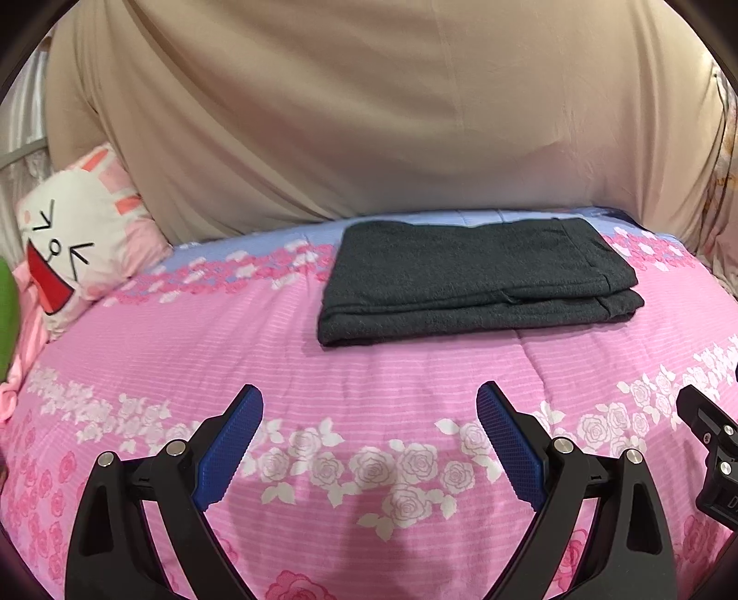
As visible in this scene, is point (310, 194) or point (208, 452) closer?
point (208, 452)

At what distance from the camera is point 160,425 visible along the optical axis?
174 mm

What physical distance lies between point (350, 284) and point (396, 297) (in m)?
0.051

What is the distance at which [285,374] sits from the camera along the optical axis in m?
0.217

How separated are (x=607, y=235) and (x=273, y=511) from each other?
56.8 cm

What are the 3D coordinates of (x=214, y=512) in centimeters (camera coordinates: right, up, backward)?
(-9.7, -12.4, -12.1)

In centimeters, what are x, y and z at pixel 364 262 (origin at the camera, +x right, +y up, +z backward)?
(-0.9, 4.9, -30.1)

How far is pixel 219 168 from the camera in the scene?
1.351 ft

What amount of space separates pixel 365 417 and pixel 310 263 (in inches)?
9.98

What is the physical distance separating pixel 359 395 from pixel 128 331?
1.176ft

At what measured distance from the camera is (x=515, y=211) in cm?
44.2

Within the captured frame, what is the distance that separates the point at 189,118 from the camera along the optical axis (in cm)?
32.9

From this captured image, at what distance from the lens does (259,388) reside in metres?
0.207

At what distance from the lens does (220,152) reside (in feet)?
1.268

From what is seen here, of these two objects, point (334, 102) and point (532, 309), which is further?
point (334, 102)

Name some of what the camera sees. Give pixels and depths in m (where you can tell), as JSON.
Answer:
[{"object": "bunny pillow", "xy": [78, 244]}, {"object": "bed", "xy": [369, 369], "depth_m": 0.215}, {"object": "pants", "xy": [475, 281], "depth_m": 0.248}, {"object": "tan sheet", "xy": [369, 115], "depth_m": 0.320}]

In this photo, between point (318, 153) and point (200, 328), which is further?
point (318, 153)

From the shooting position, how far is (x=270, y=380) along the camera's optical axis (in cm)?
21.3
